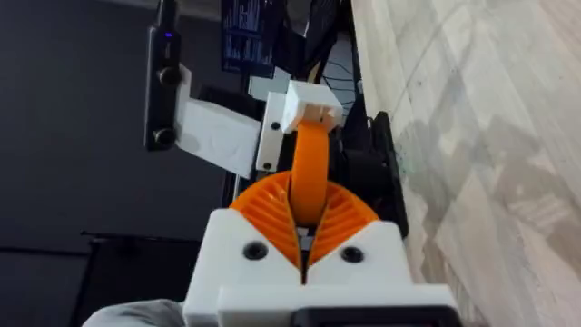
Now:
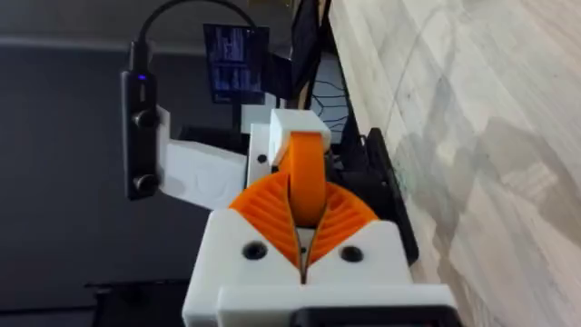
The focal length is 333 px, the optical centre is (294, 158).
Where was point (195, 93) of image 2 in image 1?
[205, 58]
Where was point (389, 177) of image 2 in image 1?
[390, 159]
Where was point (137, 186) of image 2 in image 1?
[156, 138]
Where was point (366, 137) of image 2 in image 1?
[373, 119]
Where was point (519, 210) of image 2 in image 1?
[507, 199]
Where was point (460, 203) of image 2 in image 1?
[453, 190]
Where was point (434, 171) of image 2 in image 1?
[434, 158]
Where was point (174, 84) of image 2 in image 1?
[185, 46]
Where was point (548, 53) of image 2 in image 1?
[558, 55]
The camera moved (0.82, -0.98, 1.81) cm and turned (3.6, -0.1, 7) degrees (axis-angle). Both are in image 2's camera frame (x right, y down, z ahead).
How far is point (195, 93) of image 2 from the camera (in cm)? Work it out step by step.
In image 1: (205, 58)
Lens distortion: small
Without the rotation = (205, 58) rotated by (-3.6, 0.1, -7) degrees = (197, 92)
Disparity in x = 197 − 195 = 2 px, too small to triangulate
Depth ≈ 243.3 cm
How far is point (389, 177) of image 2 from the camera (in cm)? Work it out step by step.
In image 1: (390, 159)
Lens distortion: small
Without the rotation = (390, 159) rotated by (-3.6, 0.1, -7) degrees = (391, 168)
Disparity in y = 168 − 177 = -9 px, too small to triangulate
Depth ≈ 43.5 cm
